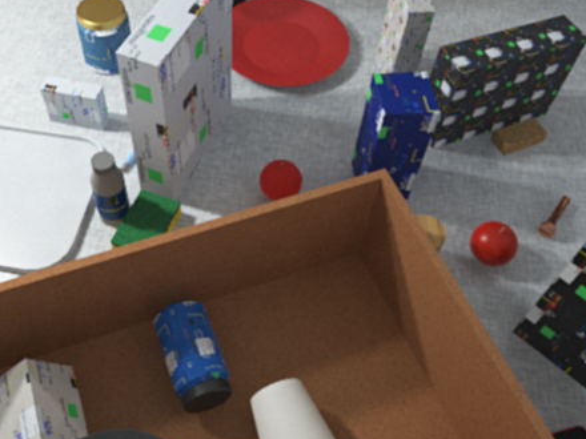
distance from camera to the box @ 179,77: 78 cm
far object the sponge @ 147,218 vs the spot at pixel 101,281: the sponge @ 147,218
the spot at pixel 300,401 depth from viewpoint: 71 cm
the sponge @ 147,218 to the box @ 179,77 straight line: 21 cm
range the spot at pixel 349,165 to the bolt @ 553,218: 29 cm
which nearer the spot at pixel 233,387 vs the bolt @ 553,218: the spot at pixel 233,387
